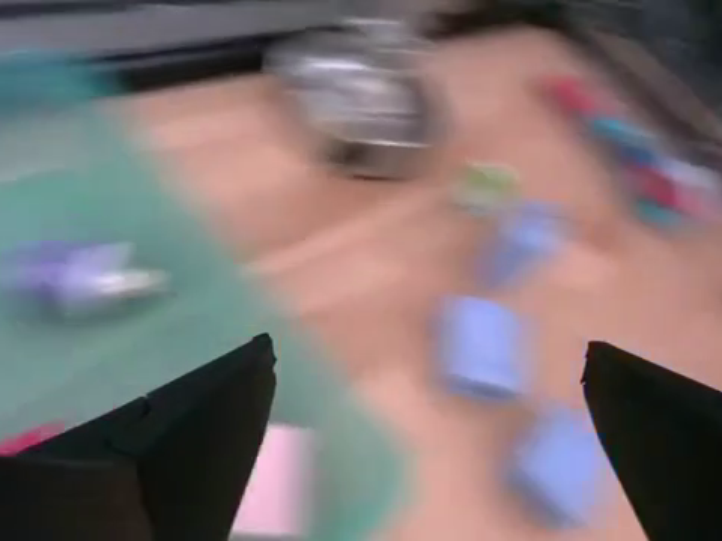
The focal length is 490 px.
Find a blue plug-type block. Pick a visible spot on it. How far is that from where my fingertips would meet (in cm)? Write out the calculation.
Where the fingertips would meet: at (427, 360), depth: about 11.0 cm
Blue plug-type block: at (479, 338), depth: about 28.3 cm
Forward = object depth - fingertip depth = 28.3 - 11.0 = 17.3 cm
Right of the fingertips: about 4.6 cm
Down from the fingertips: about 1.8 cm
Total distance = sqrt(forward^2 + right^2 + down^2) = sqrt(17.3^2 + 4.6^2 + 1.8^2) = 18.0 cm
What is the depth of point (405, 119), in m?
0.346
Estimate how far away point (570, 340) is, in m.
0.351
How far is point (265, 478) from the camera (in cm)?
19.8
